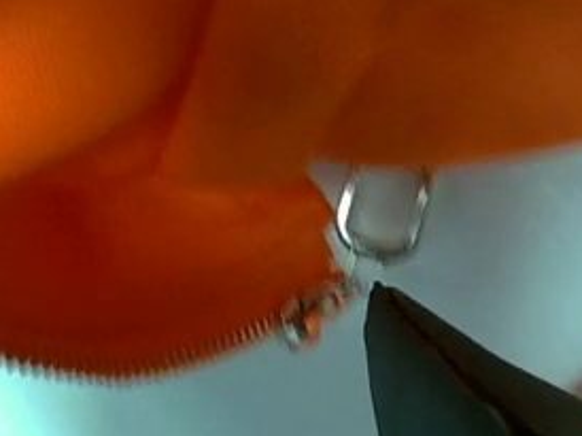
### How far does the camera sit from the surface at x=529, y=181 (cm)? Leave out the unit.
16.3

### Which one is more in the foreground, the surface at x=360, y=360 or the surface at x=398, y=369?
surface at x=398, y=369

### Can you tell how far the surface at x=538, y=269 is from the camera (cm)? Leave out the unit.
16.9

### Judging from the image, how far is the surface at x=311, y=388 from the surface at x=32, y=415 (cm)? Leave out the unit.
7.9

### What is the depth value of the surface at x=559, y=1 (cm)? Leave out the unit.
13.7

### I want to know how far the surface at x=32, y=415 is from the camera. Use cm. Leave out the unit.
21.7

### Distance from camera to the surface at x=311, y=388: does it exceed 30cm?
No

